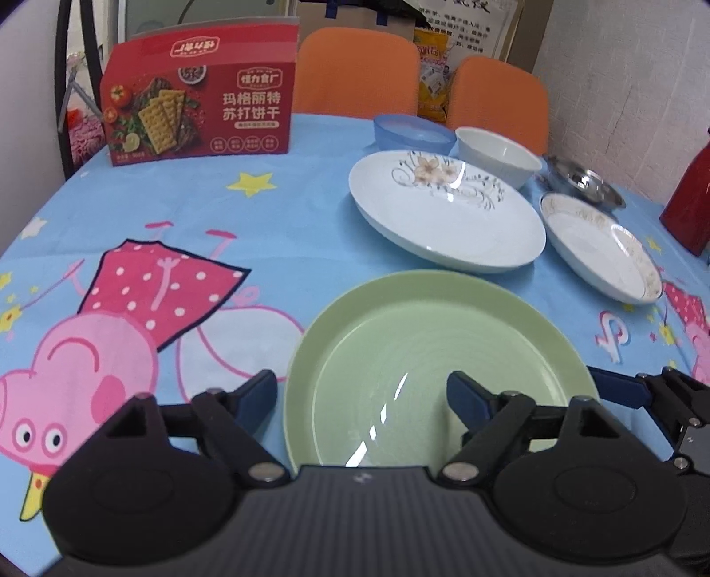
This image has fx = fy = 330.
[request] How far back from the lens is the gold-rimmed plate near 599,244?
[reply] The gold-rimmed plate near 599,244 sits about 32.3 centimetres away.
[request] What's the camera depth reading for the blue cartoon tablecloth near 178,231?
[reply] Looks like 22.8 centimetres.
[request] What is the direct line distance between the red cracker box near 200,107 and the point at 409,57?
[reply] roughly 68.9 centimetres
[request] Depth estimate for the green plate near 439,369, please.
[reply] About 16.8 centimetres.
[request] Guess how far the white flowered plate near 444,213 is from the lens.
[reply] Maybe 30.0 centimetres.
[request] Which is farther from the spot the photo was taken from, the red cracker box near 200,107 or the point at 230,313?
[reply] The red cracker box near 200,107 is the farther one.
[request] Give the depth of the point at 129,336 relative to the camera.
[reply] It's roughly 15.8 centimetres from the lens.
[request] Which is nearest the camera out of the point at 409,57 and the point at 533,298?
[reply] That's the point at 533,298.
